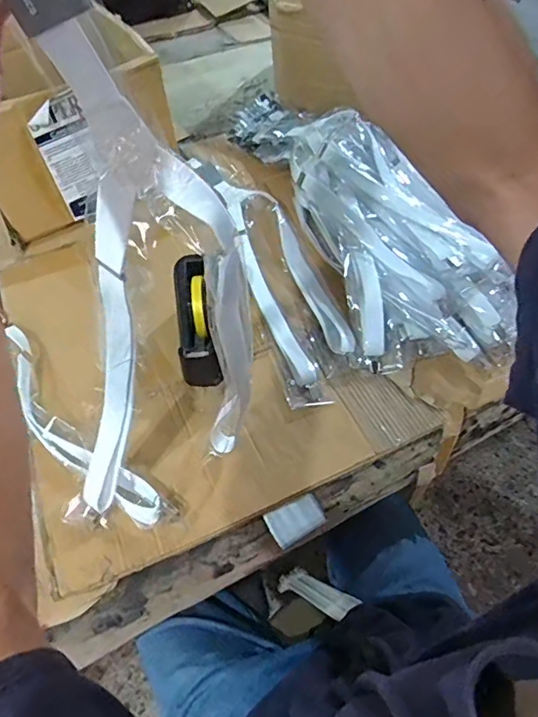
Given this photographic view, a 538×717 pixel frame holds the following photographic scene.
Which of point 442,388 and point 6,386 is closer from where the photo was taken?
point 6,386

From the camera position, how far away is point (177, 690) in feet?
1.93

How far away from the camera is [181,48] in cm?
142.3

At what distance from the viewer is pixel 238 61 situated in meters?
1.23

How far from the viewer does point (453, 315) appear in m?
0.73

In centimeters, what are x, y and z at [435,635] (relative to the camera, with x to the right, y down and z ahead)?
(19.2, 31.9, 57.7)

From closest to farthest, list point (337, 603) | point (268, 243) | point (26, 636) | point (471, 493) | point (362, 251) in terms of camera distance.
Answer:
point (26, 636) < point (337, 603) < point (362, 251) < point (268, 243) < point (471, 493)

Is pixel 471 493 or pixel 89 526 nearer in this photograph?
pixel 89 526

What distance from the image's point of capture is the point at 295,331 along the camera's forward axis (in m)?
0.76

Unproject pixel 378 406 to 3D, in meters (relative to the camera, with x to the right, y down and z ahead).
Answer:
(0.152, 0.067, 0.692)

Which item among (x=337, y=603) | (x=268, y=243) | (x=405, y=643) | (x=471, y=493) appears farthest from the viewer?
(x=471, y=493)

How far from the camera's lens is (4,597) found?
0.772 feet

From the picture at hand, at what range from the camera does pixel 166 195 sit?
1.135 feet

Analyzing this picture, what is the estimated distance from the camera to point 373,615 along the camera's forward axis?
60.1cm

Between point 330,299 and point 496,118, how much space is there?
54.5 cm

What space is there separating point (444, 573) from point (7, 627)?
58.4cm

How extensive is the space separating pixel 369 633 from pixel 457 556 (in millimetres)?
883

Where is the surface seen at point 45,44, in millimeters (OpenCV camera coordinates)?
(-125, -175, 275)

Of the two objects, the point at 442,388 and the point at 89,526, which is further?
the point at 442,388

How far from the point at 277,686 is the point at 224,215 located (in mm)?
514

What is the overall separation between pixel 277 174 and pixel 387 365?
1.504ft

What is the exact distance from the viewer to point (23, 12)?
252 millimetres

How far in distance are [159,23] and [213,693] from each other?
1782 millimetres
